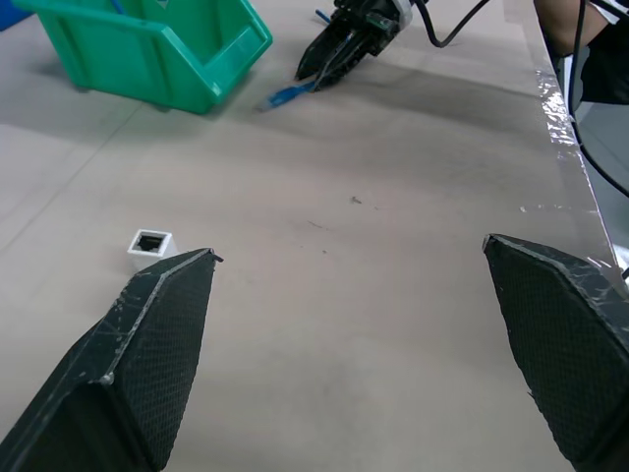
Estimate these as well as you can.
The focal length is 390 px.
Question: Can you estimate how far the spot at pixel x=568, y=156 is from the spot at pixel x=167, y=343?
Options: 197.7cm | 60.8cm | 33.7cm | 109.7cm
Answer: 33.7cm

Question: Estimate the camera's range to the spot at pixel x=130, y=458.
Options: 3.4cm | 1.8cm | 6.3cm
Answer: 6.3cm

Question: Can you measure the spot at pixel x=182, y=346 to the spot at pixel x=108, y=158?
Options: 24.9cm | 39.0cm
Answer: 24.9cm

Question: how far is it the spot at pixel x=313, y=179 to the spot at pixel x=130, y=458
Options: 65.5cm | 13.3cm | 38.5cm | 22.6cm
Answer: 22.6cm

